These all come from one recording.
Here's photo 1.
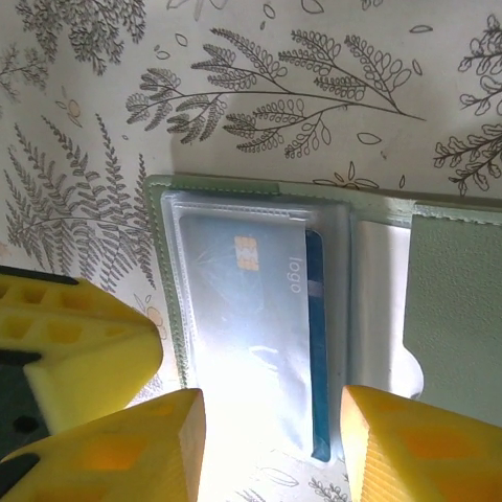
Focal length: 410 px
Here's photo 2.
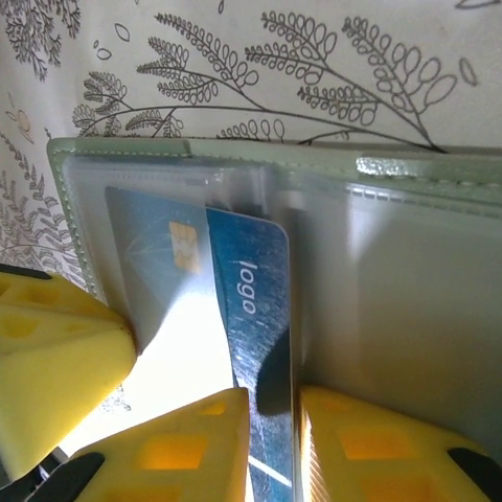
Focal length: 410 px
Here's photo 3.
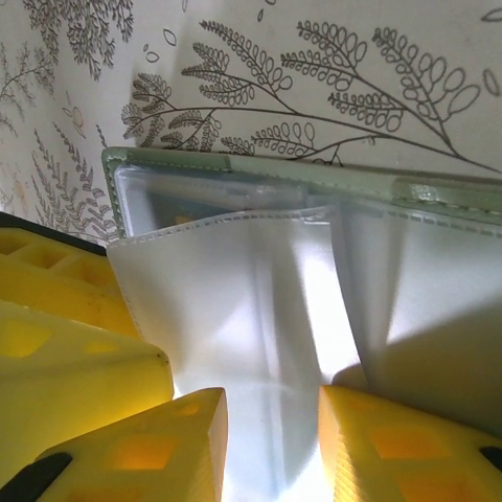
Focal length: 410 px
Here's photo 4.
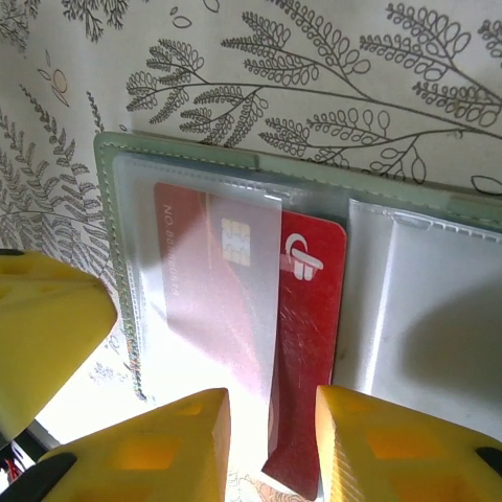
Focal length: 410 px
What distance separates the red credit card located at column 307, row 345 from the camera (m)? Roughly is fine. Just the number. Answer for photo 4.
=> 0.10
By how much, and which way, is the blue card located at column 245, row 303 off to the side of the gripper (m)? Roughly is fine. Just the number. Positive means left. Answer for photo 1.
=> 0.01
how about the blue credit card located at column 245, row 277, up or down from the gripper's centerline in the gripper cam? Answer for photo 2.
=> up
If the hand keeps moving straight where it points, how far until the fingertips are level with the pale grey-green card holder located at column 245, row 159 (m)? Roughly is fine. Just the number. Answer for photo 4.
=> 0.03
